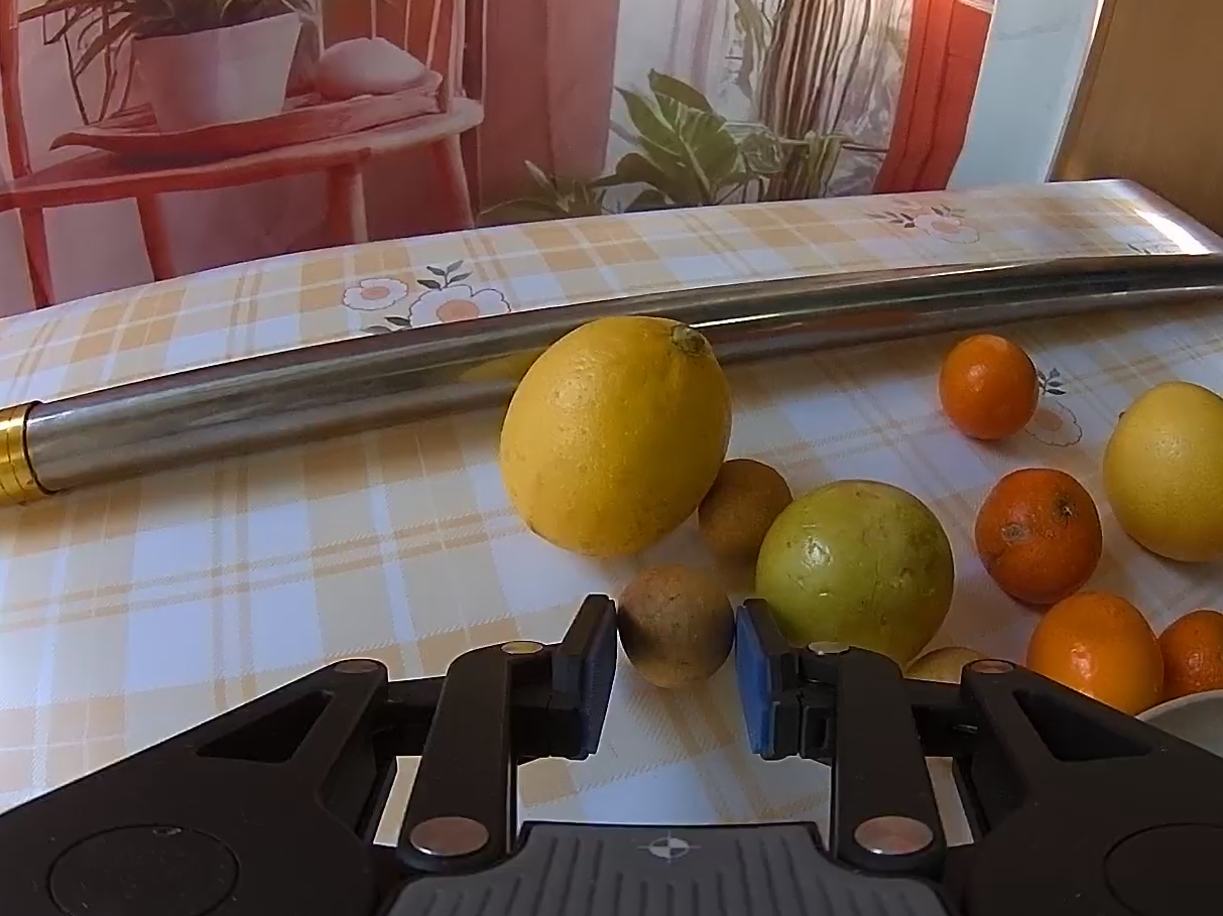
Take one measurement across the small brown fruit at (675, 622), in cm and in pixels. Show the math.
Physical span ≈ 2.5 cm
Endpoints: (672, 565), (680, 688)
Apparent span = √((680 - 672)² + (688 - 565)²) = 123 px
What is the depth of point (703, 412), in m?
0.173
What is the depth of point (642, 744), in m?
0.160
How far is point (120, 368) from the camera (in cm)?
23.6
